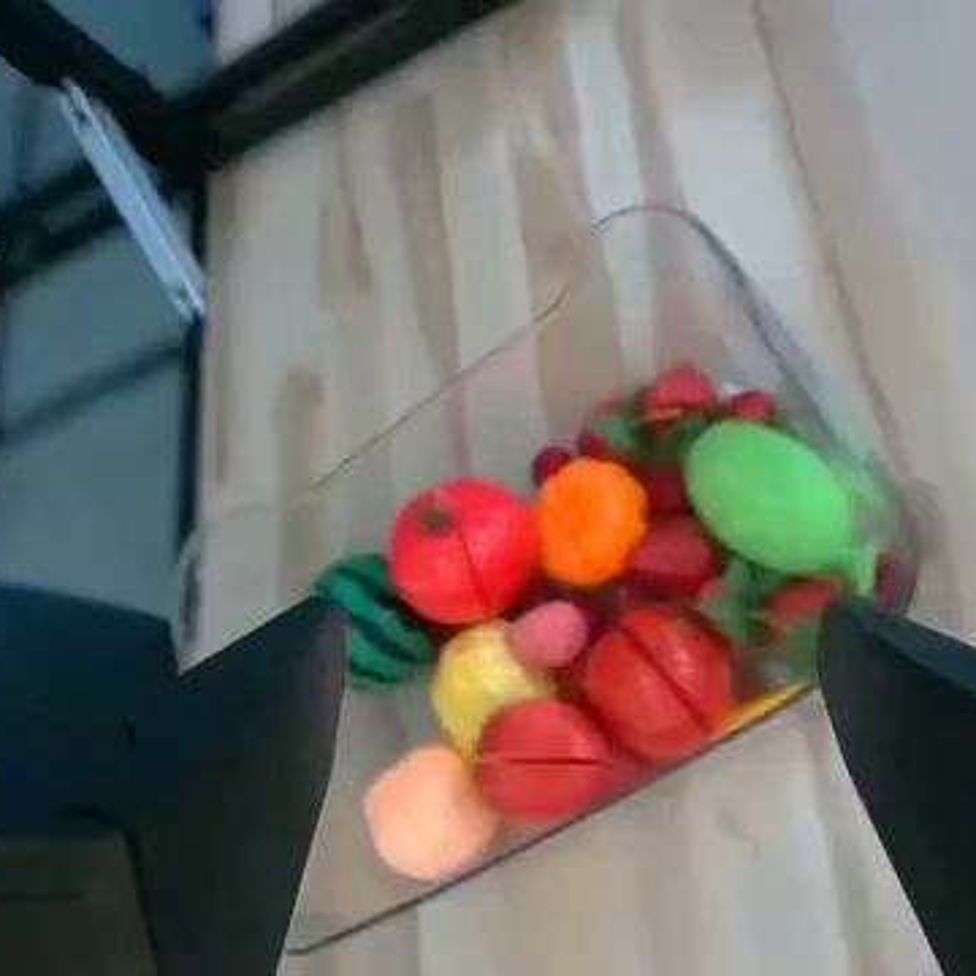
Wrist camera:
Query: Find the depth of the tupperware at (565, 302).
A: 294 mm
B: 435 mm
C: 642 mm
Result: B: 435 mm
